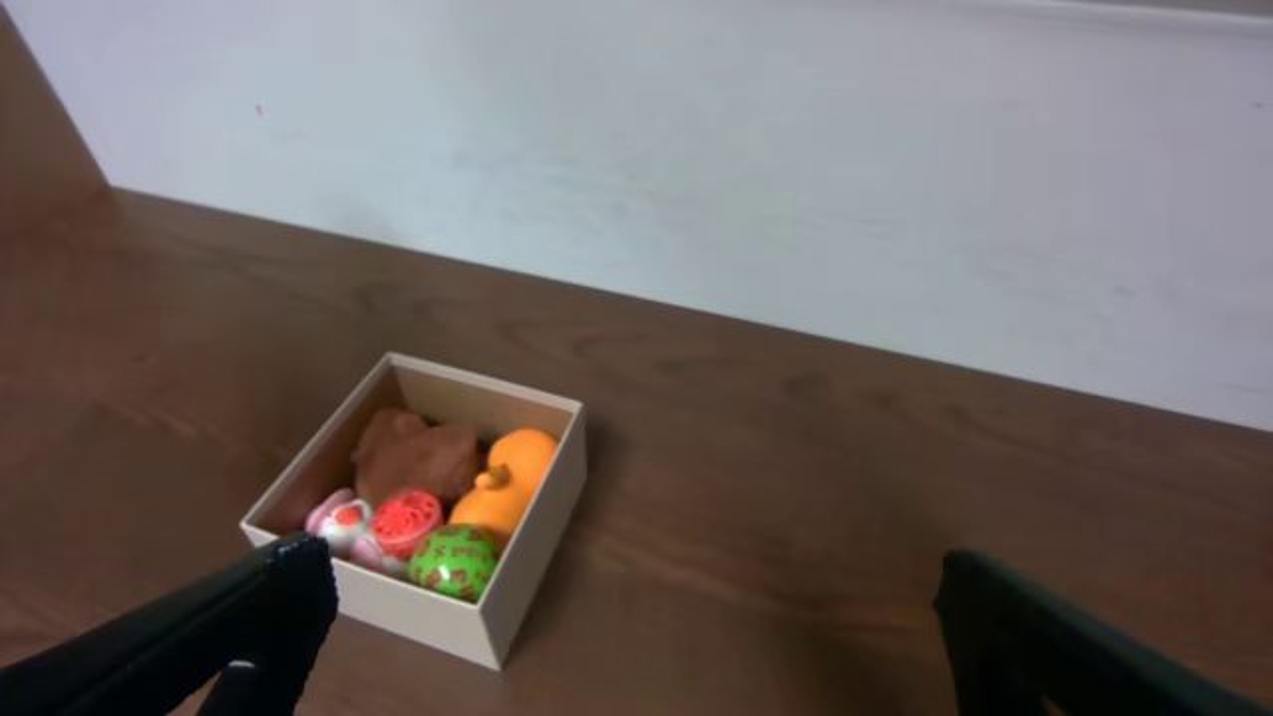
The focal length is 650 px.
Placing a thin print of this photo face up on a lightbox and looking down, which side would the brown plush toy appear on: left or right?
left
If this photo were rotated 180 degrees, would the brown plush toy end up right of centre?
yes
